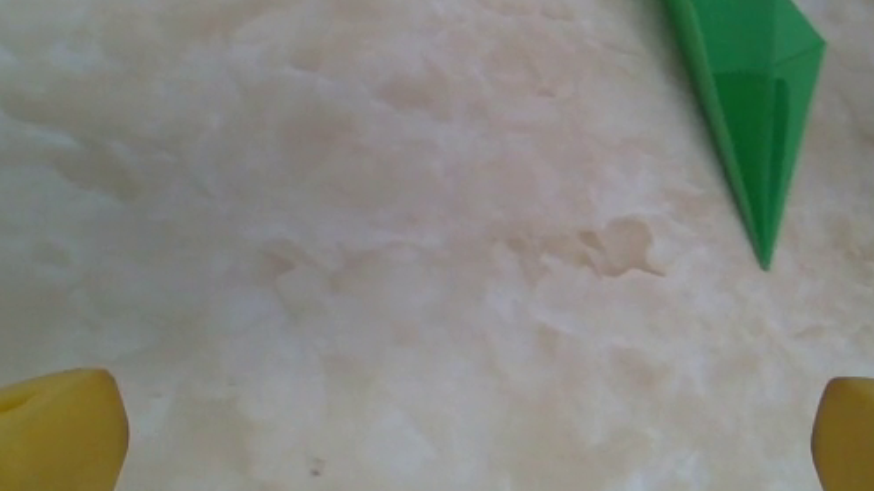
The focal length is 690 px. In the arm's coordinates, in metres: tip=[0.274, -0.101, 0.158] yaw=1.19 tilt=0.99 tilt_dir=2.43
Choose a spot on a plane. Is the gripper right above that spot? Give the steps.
Plane: at (739, 65)
Going straight down, the gripper lands at: (251, 455)
Offset right in the image: about 0.213 m
Offset up in the image: about 0.191 m
Image right, in the arm's axes = (cos(yaw), sin(yaw)) = (cos(1.19), sin(1.19)) = (0.372, 0.928)
Image up, in the arm's axes = (-sin(yaw), cos(yaw)) = (-0.928, 0.372)
Move = offset right * image right + offset up * image up = 0.213 * (0.372, 0.928) + 0.191 * (-0.928, 0.372) = (-0.098, 0.269) m
Goal = tip + move = (0.274, -0.101) + (-0.098, 0.269) = (0.176, 0.168) m
Distance to move = sqrt((-0.098)^2 + 0.269^2) = 0.286 m
Lined up (within 0.02 m)? 0.286 >= 0.02, so no
